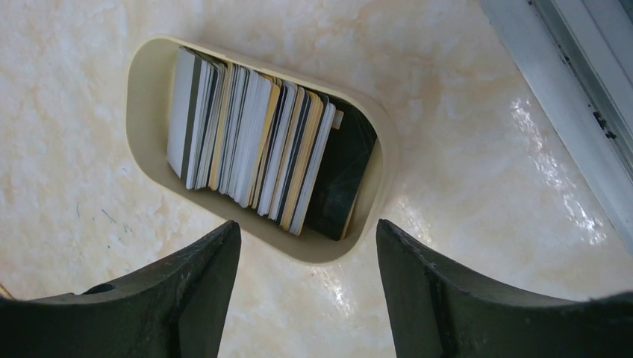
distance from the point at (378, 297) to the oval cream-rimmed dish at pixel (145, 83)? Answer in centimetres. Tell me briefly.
Somewhere around 22.2cm.
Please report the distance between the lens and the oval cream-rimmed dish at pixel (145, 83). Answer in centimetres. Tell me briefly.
Somewhere near 22.4cm.
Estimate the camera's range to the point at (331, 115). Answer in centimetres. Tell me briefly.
It's about 17.8cm away.
